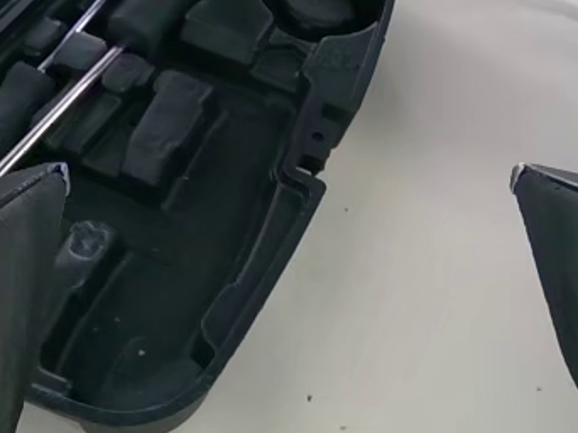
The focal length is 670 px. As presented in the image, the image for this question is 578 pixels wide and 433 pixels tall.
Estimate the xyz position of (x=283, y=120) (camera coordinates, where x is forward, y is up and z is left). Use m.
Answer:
(0.270, 0.039, 0.002)

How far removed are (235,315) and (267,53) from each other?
12.5 centimetres

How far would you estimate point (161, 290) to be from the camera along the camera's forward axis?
221 millimetres

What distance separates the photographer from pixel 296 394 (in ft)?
0.721

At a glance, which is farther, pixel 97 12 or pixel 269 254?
pixel 97 12

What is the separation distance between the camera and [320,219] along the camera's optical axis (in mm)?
258

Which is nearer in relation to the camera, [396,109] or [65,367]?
[65,367]

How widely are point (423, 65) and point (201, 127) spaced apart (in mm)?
122

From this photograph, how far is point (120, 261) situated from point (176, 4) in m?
0.119

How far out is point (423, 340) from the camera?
23.8cm

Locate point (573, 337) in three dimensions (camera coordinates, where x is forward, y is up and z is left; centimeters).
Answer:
(9.1, -1.5, -3.7)

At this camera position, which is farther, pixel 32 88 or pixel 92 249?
pixel 32 88

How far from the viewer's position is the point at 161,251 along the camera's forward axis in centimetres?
22.9

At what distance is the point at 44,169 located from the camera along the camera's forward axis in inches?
3.67

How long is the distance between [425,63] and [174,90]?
129 mm

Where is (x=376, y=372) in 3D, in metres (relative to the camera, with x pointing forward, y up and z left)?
(0.228, -0.051, -0.028)

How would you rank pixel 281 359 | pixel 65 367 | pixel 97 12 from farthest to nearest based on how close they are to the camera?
pixel 97 12
pixel 281 359
pixel 65 367

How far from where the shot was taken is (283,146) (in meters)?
0.249

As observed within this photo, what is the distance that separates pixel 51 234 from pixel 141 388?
111 millimetres

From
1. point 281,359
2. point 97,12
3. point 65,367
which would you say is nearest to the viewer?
point 65,367

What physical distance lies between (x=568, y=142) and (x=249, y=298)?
0.175 meters

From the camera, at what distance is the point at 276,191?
23.0 cm

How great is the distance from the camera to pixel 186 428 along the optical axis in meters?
0.208
